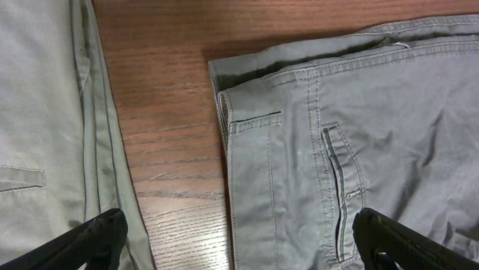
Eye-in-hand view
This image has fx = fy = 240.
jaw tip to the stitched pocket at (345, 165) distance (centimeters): 16.1
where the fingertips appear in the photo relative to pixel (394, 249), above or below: above
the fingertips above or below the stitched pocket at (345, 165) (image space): below
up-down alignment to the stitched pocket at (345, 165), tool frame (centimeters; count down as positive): 5.1
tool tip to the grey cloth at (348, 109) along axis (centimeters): 14.2
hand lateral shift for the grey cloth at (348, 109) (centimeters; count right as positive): 9.9
